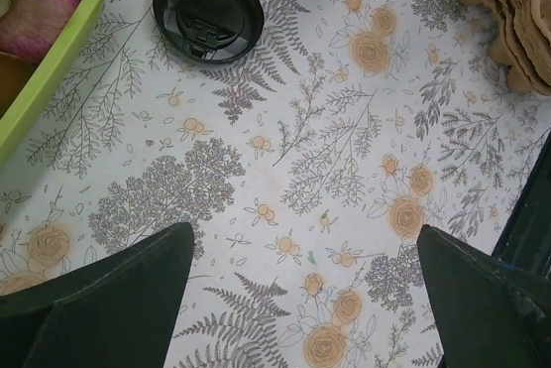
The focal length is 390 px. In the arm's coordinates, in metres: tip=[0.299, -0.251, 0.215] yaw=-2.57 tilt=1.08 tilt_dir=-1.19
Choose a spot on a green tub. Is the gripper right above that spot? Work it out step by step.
Green tub: pixel (69, 35)
Spot straight below the gripper: (231, 245)
Error right in the image ≈ -0.116 m
Error up in the image ≈ 0.123 m
Image right, in the arm's axes = (cos(yaw), sin(yaw)) = (cos(-2.57), sin(-2.57)) = (-0.841, -0.541)
Image up, in the arm's axes = (-sin(yaw), cos(yaw)) = (0.541, -0.841)
Move = error right × image right + error up × image up = -0.116 × (-0.841, -0.541) + 0.123 × (0.541, -0.841) = (0.164, -0.041) m
Target = tip + move = (0.299, -0.251) + (0.164, -0.041) = (0.463, -0.292) m
Distance to move = √(0.164² + (-0.041)²) = 0.169 m
Lined up (within 0.02 m)? 0.169 ≥ 0.02, so no
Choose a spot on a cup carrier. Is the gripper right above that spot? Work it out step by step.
Cup carrier: pixel (541, 15)
Spot straight below the gripper: (231, 245)
Error right in the image ≈ 0.299 m
Error up in the image ≈ 0.237 m
Image right, in the arm's axes = (cos(yaw), sin(yaw)) = (cos(-2.57), sin(-2.57)) = (-0.841, -0.541)
Image up, in the arm's axes = (-sin(yaw), cos(yaw)) = (0.541, -0.841)
Move = error right × image right + error up × image up = 0.299 × (-0.841, -0.541) + 0.237 × (0.541, -0.841) = (-0.123, -0.361) m
Target = tip + move = (0.299, -0.251) + (-0.123, -0.361) = (0.176, -0.612) m
Distance to move = √((-0.123)² + (-0.361)²) = 0.381 m
Lined up (within 0.02 m)? 0.381 ≥ 0.02, so no
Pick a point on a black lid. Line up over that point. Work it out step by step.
Black lid: pixel (208, 13)
Spot straight below the gripper: (231, 245)
Error right in the image ≈ -0.031 m
Error up in the image ≈ 0.202 m
Image right, in the arm's axes = (cos(yaw), sin(yaw)) = (cos(-2.57), sin(-2.57)) = (-0.841, -0.541)
Image up, in the arm's axes = (-sin(yaw), cos(yaw)) = (0.541, -0.841)
Move = error right × image right + error up × image up = -0.031 × (-0.841, -0.541) + 0.202 × (0.541, -0.841) = (0.135, -0.153) m
Target = tip + move = (0.299, -0.251) + (0.135, -0.153) = (0.434, -0.404) m
Distance to move = √(0.135² + (-0.153)²) = 0.204 m
Lined up before moving (within 0.02 m)? 0.204 ≥ 0.02, so no
